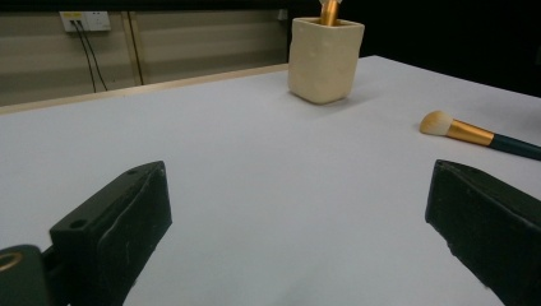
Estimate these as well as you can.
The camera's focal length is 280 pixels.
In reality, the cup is 94 millimetres wide.
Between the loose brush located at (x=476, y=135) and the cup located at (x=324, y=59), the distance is 208 millimetres.
